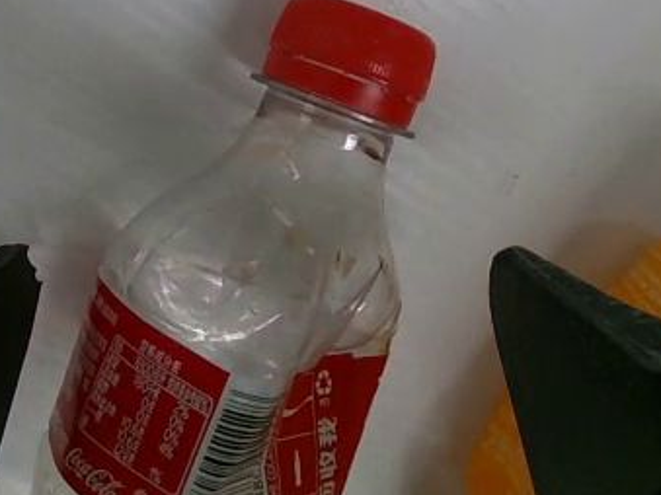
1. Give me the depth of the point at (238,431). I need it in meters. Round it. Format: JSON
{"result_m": 0.12}
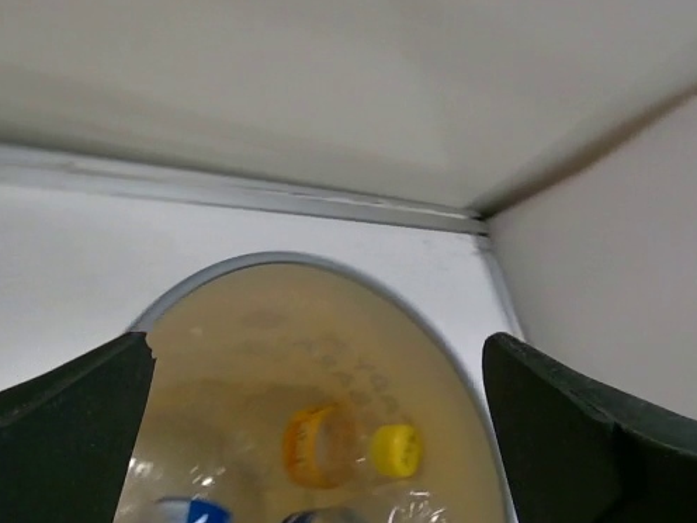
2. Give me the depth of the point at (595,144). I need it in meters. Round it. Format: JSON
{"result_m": 0.81}
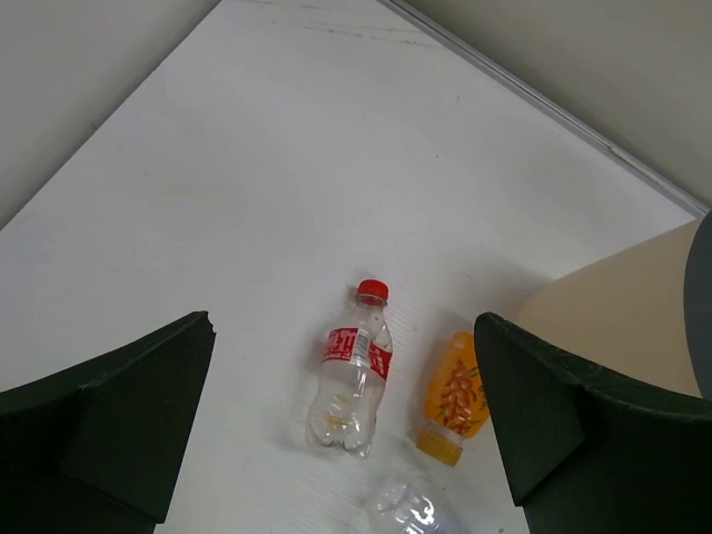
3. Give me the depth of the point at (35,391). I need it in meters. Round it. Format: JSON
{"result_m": 0.08}
